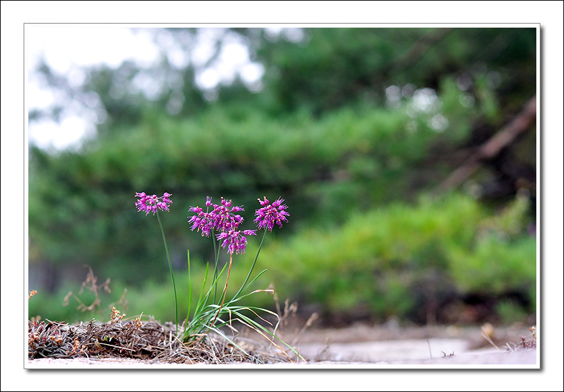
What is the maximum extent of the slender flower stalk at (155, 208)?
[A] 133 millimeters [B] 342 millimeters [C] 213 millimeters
[A]
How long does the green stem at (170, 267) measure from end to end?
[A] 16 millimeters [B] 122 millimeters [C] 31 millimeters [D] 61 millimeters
[B]
